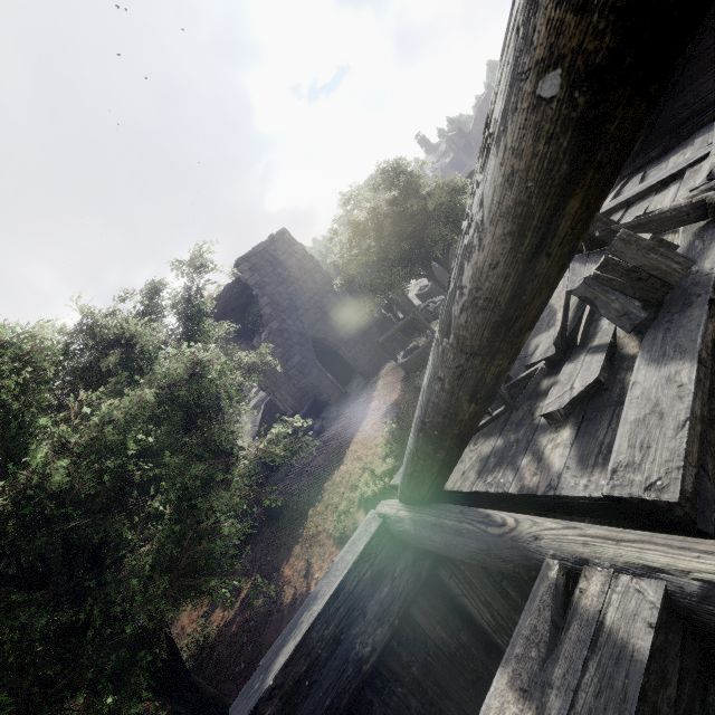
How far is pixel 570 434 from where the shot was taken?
9.67ft

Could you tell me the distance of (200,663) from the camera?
8141 mm

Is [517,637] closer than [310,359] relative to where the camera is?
Yes

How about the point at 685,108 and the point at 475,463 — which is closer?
the point at 475,463

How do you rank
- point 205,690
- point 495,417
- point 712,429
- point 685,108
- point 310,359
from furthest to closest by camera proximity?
point 310,359, point 685,108, point 205,690, point 495,417, point 712,429

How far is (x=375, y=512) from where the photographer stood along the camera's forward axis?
390 centimetres

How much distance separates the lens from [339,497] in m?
9.70

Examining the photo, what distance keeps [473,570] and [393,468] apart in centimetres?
513

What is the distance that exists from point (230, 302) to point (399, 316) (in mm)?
19284

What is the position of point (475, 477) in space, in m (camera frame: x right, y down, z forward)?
(1.12, 1.14, 3.39)

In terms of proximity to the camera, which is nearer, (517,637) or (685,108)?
(517,637)

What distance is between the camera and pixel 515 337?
1.50 meters

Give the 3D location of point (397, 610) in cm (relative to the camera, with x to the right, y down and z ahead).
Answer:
(39, 248, 351)

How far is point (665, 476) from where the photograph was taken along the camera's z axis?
1996 mm

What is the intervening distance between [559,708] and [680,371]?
218 centimetres

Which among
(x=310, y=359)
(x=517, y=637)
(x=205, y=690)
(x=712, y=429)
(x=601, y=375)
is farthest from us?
(x=310, y=359)

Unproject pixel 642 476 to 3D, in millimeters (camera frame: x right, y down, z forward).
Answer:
(1665, 694, 2086)

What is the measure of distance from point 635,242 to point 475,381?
2347 mm

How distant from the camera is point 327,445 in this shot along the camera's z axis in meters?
13.6

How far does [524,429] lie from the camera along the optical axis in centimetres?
343

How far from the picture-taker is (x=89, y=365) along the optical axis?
7449 mm

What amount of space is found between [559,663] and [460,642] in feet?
9.51

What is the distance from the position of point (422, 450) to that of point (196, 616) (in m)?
11.0
